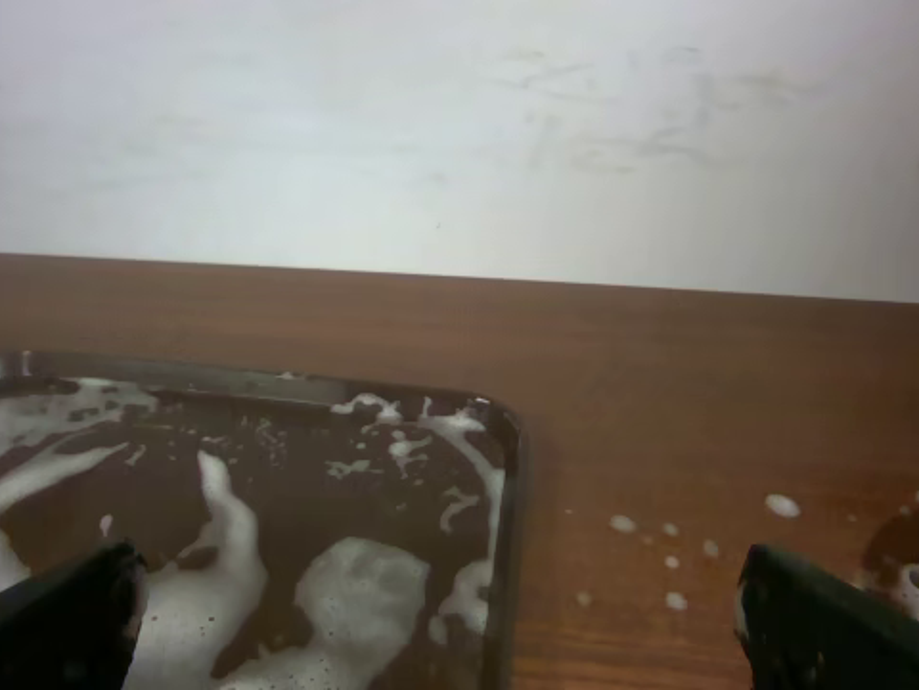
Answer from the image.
Say whether the arm needs to shift left or right to align with the wide tray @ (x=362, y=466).
left

Would moving the gripper 500 millimeters in its pointing direction leave it still before the wide tray?
Nope

